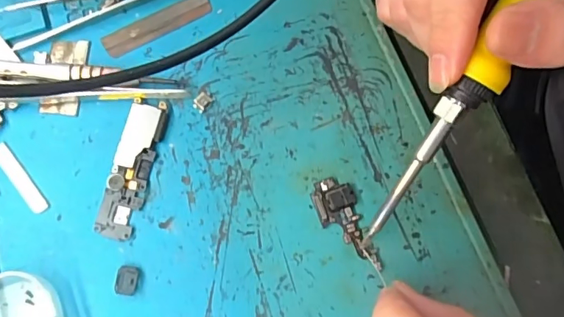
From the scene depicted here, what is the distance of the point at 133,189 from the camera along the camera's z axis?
8.54 inches

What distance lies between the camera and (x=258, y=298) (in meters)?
0.207

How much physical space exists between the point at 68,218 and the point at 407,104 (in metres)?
0.168

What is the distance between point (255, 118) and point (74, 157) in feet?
0.286

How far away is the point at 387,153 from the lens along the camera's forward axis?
0.224 m

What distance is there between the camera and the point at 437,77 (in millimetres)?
180

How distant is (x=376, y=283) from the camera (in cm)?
20.9

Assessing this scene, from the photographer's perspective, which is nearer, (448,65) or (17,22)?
(448,65)

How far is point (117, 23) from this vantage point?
241 mm

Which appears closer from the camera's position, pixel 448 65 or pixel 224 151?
pixel 448 65

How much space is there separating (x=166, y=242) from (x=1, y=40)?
130mm

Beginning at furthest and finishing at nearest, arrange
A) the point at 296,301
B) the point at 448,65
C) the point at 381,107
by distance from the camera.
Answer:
the point at 381,107 → the point at 296,301 → the point at 448,65

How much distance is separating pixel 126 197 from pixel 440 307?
0.143 meters

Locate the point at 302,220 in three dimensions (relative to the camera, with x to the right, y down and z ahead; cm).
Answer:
(1.0, 2.9, 21.6)

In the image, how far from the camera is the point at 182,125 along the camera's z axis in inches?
8.95

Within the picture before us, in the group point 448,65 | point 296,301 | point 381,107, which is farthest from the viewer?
point 381,107

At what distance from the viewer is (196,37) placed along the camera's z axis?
0.239 m

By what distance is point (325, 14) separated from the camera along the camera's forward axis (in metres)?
0.243

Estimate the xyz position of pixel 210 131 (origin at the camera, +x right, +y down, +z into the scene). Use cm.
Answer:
(-3.4, -1.3, 22.7)

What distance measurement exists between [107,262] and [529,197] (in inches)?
7.70

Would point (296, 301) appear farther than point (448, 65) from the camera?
Yes

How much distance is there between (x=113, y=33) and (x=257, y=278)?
14.1 cm

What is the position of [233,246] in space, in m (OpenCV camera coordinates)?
(-0.022, 0.040, 0.213)
